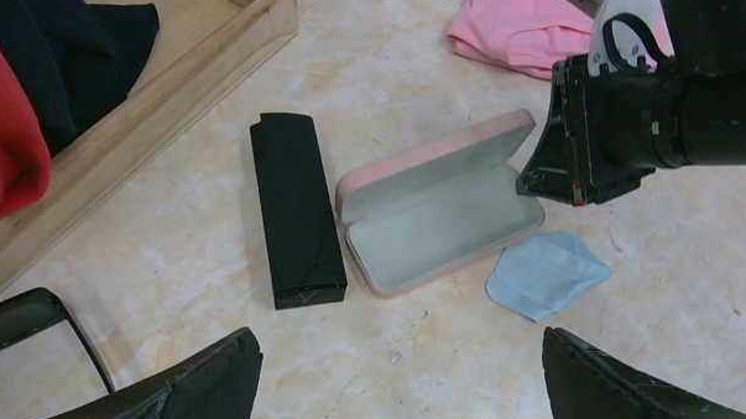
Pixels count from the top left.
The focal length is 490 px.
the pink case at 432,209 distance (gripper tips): 0.279 meters.
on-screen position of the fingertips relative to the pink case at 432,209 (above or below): Below.
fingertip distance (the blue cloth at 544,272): 0.295 meters.
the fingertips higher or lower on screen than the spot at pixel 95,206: Lower.
